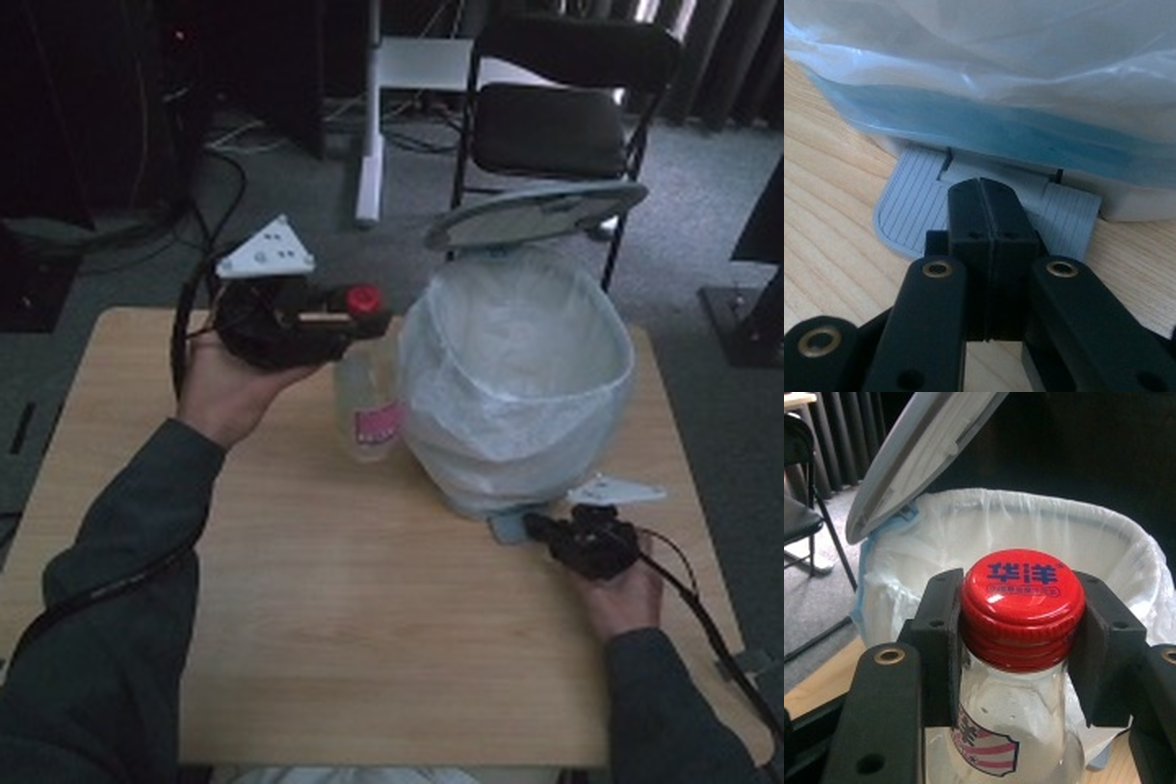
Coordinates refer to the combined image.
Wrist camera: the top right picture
Between the grey pedal near (916, 203) and point (803, 188), which is further from where the shot was taken?
Point (803, 188), I'd say.
Which is the far one, point (889, 81) or point (1104, 275)?
The farther one is point (1104, 275).
Next, the distance between the grey pedal near (916, 203) and point (860, 39). Use inches. A rough figure will do.
roughly 2 in
What's the distance to point (1055, 228) from the camera position, in inches? A rough figure will do.
Around 4 in.
Point (1011, 262) is how far from the camera, in inches? A rough figure will do.
Close to 3 in.
So how far away from us is point (997, 306) in this picture, in inches? A rough figure will do.
Around 3 in.
What's the distance from my viewpoint to point (860, 39), in inches? A rough figure will do.
I'd estimate 3 in.
